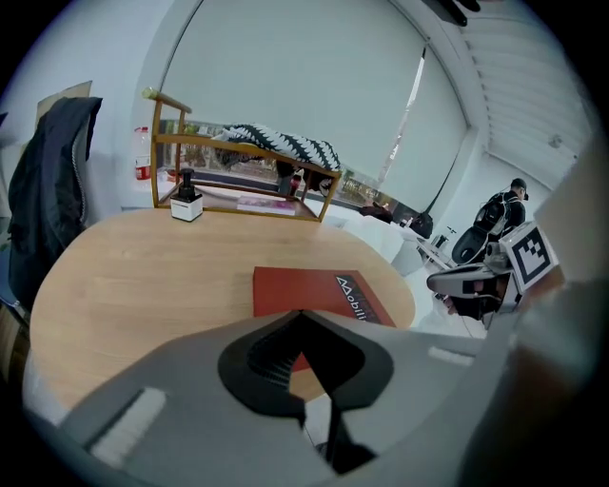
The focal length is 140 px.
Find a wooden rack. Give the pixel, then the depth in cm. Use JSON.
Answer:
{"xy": [238, 175], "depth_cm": 92.4}

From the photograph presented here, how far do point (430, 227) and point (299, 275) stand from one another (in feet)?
8.861

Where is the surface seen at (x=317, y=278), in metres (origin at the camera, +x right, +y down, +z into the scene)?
(0.036, 0.074, 0.273)

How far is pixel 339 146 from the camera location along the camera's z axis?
2.951ft

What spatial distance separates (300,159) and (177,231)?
15.81 inches

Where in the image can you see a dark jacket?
(53,181)

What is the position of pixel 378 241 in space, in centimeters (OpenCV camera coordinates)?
(62.1, 0.5, 103.8)

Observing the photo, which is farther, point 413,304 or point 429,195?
point 429,195

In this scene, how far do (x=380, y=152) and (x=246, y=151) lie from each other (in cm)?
117.5

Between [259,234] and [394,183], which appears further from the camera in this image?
[394,183]

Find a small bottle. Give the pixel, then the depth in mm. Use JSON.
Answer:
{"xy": [186, 205], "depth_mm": 303}

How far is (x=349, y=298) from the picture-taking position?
25.3cm

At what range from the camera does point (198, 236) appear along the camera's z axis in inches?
11.95

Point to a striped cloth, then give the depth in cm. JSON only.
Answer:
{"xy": [281, 145], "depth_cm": 36.3}

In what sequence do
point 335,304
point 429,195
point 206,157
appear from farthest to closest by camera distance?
point 429,195 > point 206,157 > point 335,304

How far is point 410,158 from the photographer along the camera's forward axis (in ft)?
3.733

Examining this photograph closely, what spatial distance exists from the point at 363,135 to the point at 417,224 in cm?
181.9

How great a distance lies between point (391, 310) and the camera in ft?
0.981

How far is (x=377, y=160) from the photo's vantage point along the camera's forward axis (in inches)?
41.43

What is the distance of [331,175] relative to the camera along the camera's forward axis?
20.25 inches

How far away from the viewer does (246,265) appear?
285mm
